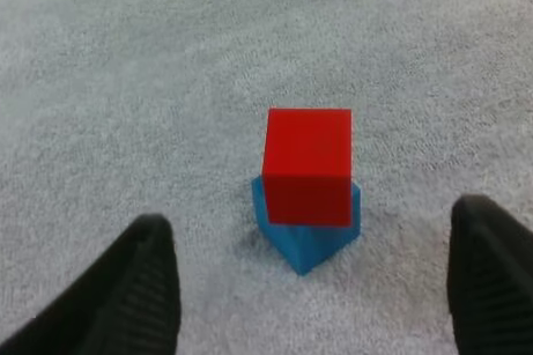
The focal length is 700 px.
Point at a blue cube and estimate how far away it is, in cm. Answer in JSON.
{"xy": [305, 245], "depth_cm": 21.6}
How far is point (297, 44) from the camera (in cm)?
31.5
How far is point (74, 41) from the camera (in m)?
0.335
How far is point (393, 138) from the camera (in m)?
0.263
